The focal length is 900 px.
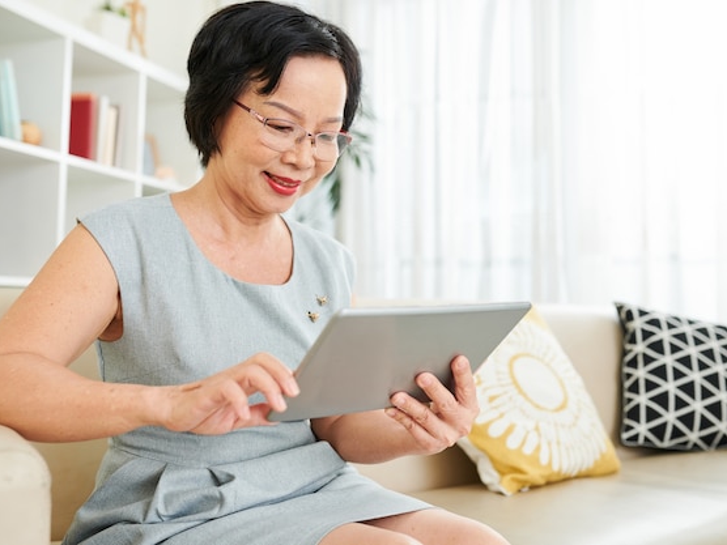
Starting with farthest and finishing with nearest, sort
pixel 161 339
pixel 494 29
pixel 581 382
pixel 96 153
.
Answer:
pixel 494 29 > pixel 96 153 > pixel 581 382 > pixel 161 339

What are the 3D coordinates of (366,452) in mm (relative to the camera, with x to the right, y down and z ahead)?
(5, 264, 1315)

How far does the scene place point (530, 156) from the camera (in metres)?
3.91

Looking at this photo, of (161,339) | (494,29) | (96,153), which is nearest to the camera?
(161,339)

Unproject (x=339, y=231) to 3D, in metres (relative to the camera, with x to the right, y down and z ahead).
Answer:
(-0.12, -0.20, 4.33)

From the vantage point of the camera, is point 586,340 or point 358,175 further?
point 358,175

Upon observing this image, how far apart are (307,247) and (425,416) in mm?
393

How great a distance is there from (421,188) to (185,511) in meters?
3.09

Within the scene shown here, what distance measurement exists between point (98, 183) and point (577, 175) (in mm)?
1952

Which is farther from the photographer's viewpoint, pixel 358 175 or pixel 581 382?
pixel 358 175

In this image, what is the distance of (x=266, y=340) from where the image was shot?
125cm

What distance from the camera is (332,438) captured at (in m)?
1.35

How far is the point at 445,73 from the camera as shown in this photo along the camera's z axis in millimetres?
4090

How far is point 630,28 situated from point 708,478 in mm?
2218

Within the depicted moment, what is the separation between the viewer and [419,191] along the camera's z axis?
13.4ft

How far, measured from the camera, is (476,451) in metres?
1.92

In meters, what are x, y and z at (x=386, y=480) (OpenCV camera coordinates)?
(0.05, 0.44, 1.89)

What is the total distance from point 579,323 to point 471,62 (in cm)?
189

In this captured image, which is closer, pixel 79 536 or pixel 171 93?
pixel 79 536

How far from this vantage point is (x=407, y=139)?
164 inches

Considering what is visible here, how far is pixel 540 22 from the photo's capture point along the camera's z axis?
12.7 ft

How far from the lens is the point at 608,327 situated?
8.31 ft

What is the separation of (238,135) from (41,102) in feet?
6.94
